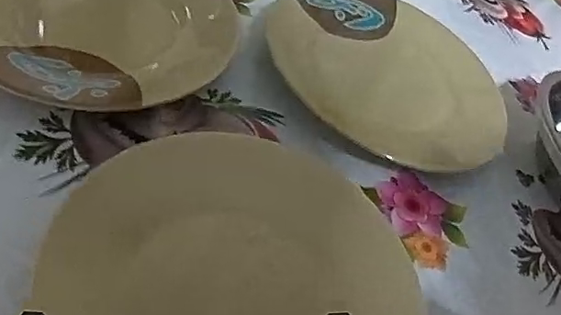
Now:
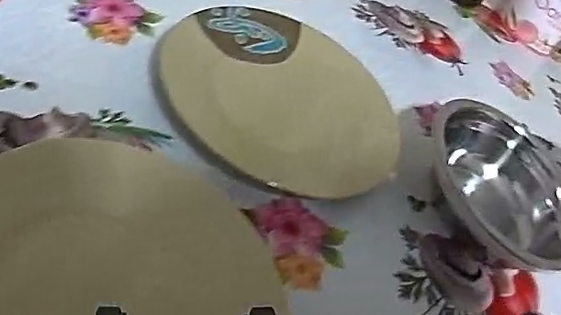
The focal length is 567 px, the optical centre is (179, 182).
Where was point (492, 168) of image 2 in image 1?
out of view
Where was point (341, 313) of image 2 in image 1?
[467, 292]
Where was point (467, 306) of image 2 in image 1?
out of view
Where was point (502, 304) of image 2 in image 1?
out of view
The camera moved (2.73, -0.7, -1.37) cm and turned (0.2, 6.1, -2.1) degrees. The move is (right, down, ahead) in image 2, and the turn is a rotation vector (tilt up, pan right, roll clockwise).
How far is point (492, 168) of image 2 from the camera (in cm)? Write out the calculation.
In image 1: out of view, so can't triangulate
Depth by eye ≈ 34.4 cm
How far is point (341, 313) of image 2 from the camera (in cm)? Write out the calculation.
In image 1: (467, 292)
Lens distortion: too large to triangulate
Depth by eye ≈ 25.7 cm
